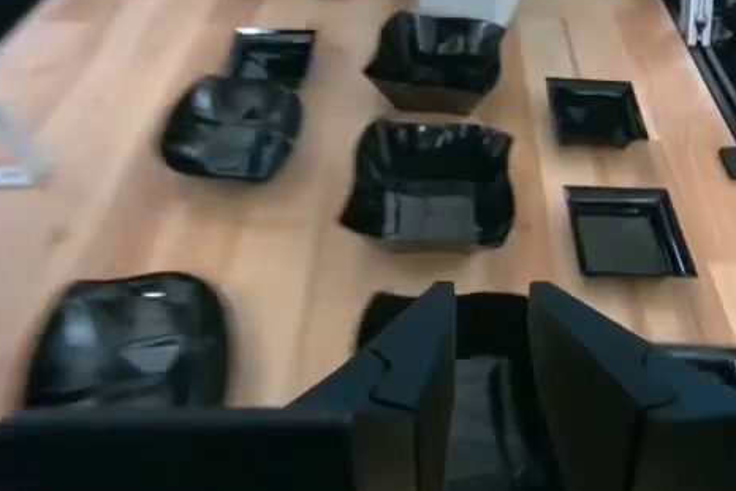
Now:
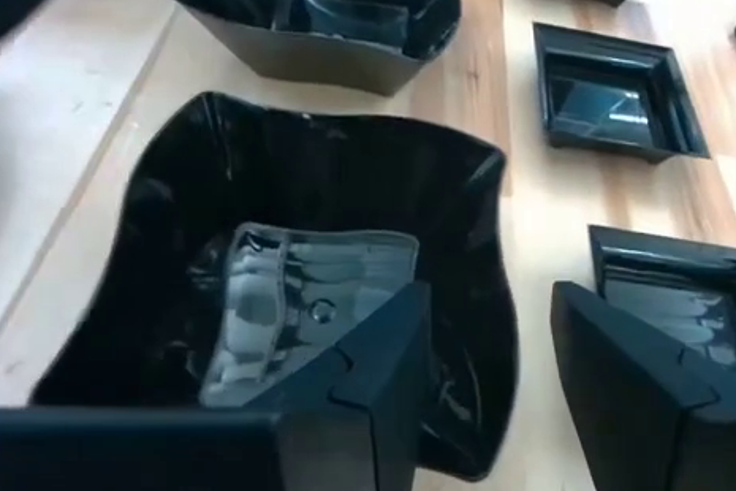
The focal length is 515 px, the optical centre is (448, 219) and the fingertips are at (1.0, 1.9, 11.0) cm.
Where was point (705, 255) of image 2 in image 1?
[703, 350]
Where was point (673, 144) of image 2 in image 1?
[675, 266]
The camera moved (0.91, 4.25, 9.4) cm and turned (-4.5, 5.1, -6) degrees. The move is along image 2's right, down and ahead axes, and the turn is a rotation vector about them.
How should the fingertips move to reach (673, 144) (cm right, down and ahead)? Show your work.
In image 1: (675, 266)
Lens distortion: small
Corrected for the turn = (675, 266) rotated by (4.5, -5.1, 6) degrees = (617, 245)
Disparity in y = 245 - 144 = 101 px
Pixels from centre = 245 - 219 = 26 px
Depth = (focal length · move down - pixels from centre · move ahead) / disparity = (515 · 4.25 - 26 · 9.4) / 101 = (2188.75 - 244.4) / 101 = 1944.35 / 101 = 19.3 cm
Right of the camera = (x - centre x) · depth / focal length = (673 - 448) · 19.3 / 515 = 8.4 cm
Down from the camera = (y - centre y) · depth / focal length = (144 - 219) · 19.3 / 515 = -2.8 cm
From the fingertips = (right, down, depth) - fingertips = (8.4, -2.8, 19.3) - (1.0, 1.9, 11.0) = (7.4, -4.7, 8.3) cm
If I closed now, would that point be between the fingertips? no
